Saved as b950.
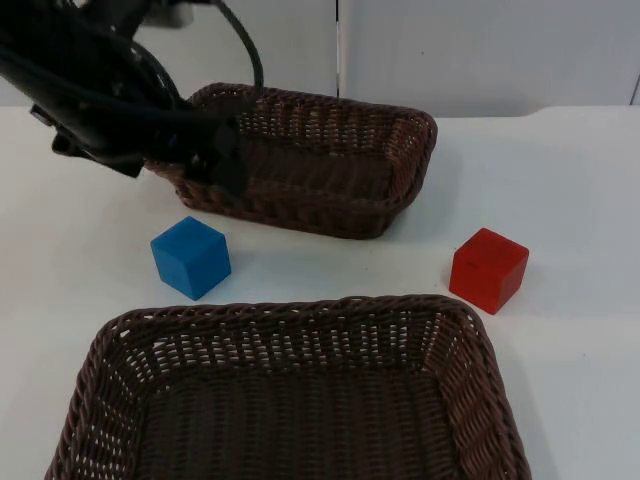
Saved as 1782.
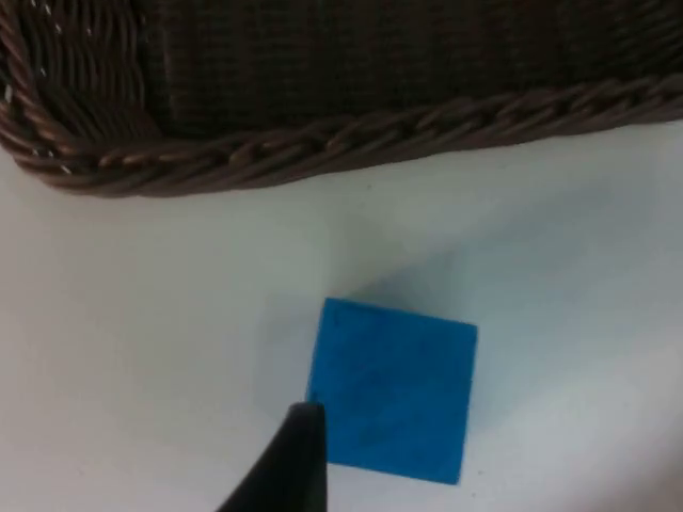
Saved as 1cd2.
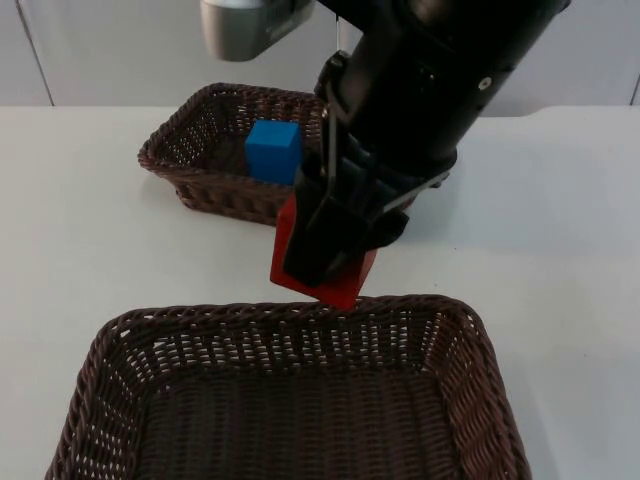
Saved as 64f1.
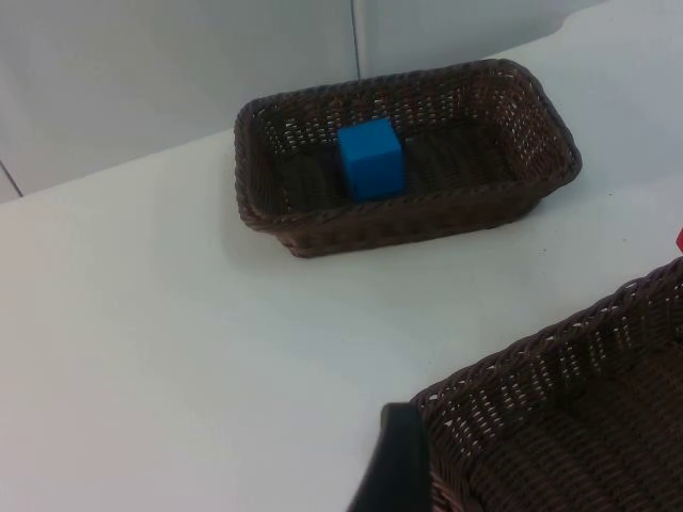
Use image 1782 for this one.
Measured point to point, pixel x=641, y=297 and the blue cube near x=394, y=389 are 122 mm apart.
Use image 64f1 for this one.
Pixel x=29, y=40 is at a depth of 601 mm.
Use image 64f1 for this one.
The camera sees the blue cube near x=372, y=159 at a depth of 584 mm.
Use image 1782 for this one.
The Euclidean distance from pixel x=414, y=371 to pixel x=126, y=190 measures 99 mm.
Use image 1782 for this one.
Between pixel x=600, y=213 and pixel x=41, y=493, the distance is 235 mm.
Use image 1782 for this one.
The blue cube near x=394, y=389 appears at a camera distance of 198 mm.
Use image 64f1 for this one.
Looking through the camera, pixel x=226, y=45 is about 681 mm away.
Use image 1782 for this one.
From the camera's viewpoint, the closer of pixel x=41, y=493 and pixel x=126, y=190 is pixel x=126, y=190.
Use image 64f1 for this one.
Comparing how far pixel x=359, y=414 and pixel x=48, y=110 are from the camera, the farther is pixel x=48, y=110.
